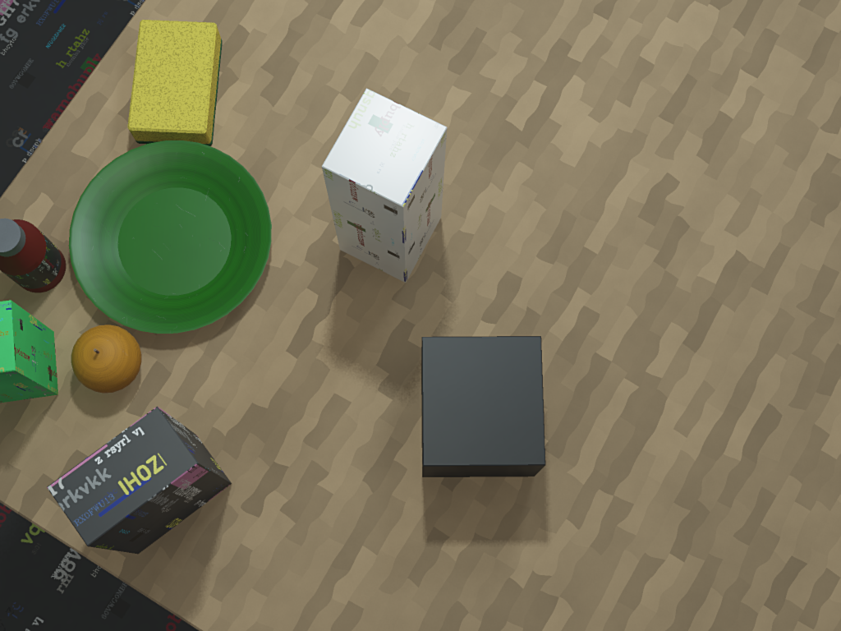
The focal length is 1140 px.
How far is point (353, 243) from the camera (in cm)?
101.6
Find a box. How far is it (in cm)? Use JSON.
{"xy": [139, 485], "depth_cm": 85.0}
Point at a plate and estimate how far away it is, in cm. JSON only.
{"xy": [170, 237], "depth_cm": 106.0}
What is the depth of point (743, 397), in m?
1.031
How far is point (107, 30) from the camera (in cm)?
211.9
